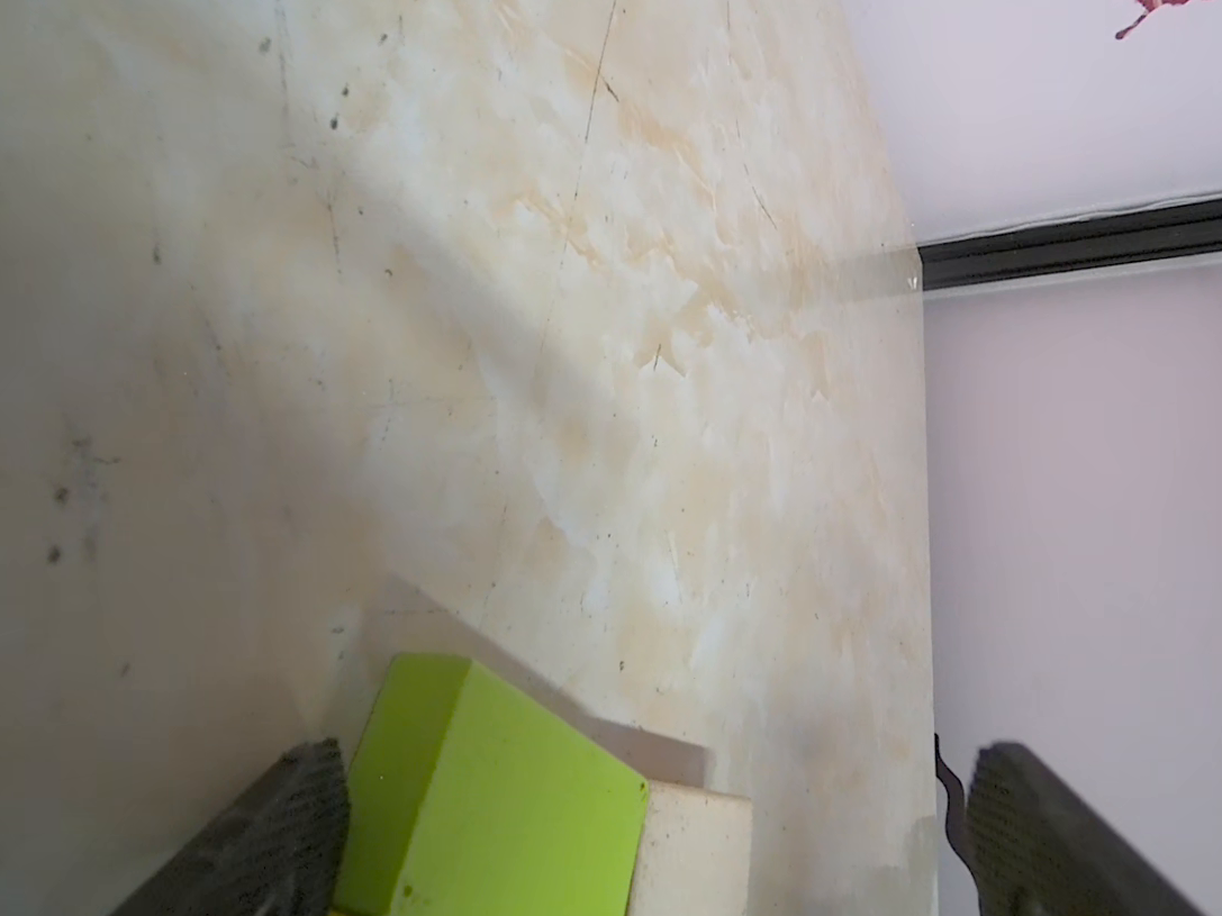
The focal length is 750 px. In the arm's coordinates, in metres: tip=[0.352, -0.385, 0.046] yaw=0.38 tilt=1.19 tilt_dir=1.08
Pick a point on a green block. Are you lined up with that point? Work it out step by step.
Green block: pixel (492, 807)
Spot straight below the gripper: (513, 766)
Offset right in the image ≈ -0.005 m
Offset up in the image ≈ -0.004 m
Image right, in the arm's axes = (cos(yaw), sin(yaw)) = (cos(0.38), sin(0.38)) = (0.929, 0.371)
Image up, in the arm's axes = (-sin(yaw), cos(yaw)) = (-0.371, 0.929)
Move = offset right × image right + offset up × image up = -0.005 × (0.929, 0.371) + (-0.004) × (-0.371, 0.929) = (-0.003, -0.006) m
Target = tip + move = (0.352, -0.385) + (-0.003, -0.006) = (0.349, -0.391) m
Distance to move = √((-0.003)² + (-0.006)²) = 0.007 m
Lined up (within 0.02 m)? 0.007 < 0.02, so yes
